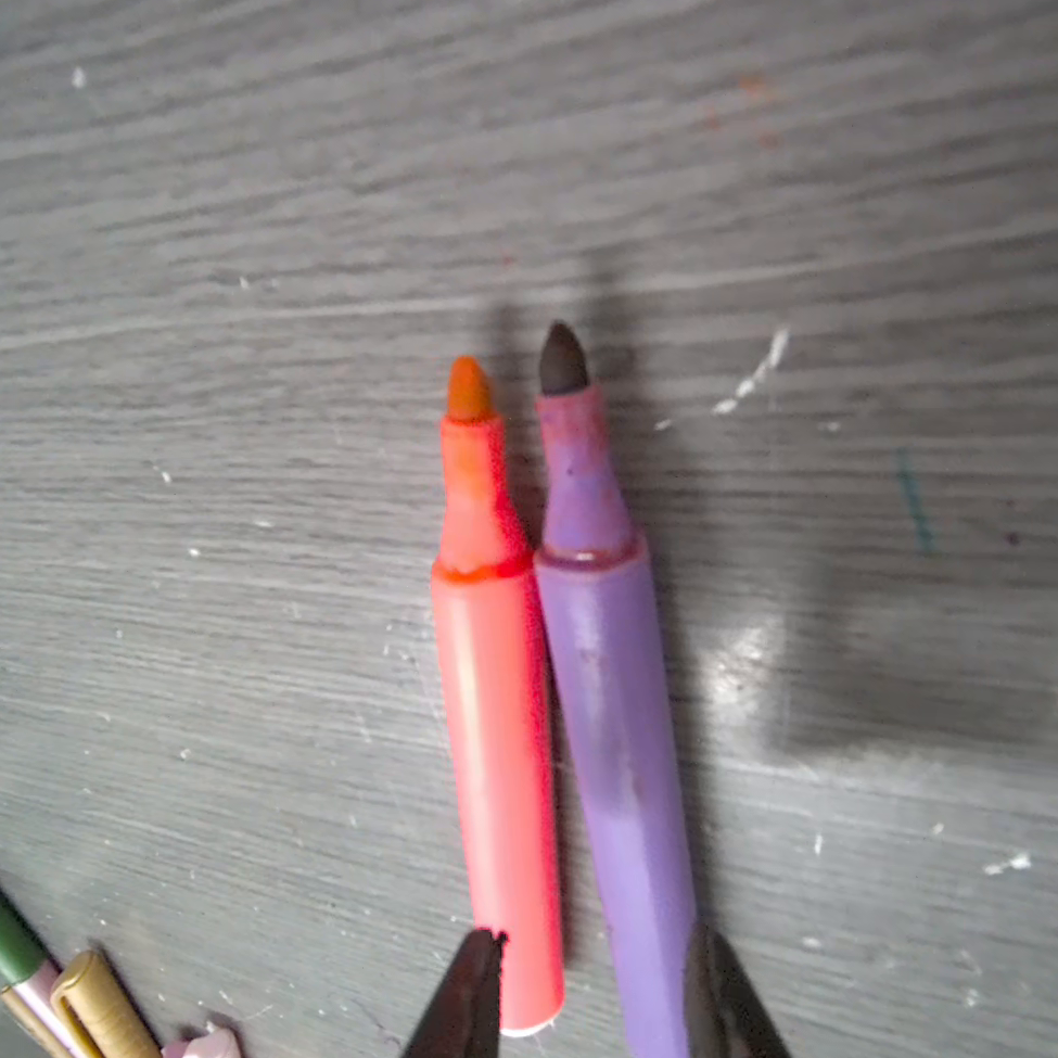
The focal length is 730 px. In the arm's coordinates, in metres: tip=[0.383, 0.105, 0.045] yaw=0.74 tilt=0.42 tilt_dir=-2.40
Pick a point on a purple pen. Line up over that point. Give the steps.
Purple pen: at (597, 602)
Where the gripper would land: (639, 861)
Gap right in the image ≈ -0.005 m
Gap up in the image ≈ 0.042 m
Image right, in the arm's axes = (cos(yaw), sin(yaw)) = (cos(0.74), sin(0.74)) = (0.738, 0.674)
Image up, in the arm's axes = (-sin(yaw), cos(yaw)) = (-0.674, 0.738)
Move = gap right × image right + gap up × image up = -0.005 × (0.738, 0.674) + 0.042 × (-0.674, 0.738) = (-0.032, 0.028) m
New position = tip + move = (0.383, 0.105) + (-0.032, 0.028) = (0.351, 0.133) m
Distance to move = √((-0.032)² + 0.028²) = 0.043 m
Lined up before moving (within 0.02 m)? 0.043 ≥ 0.02, so no
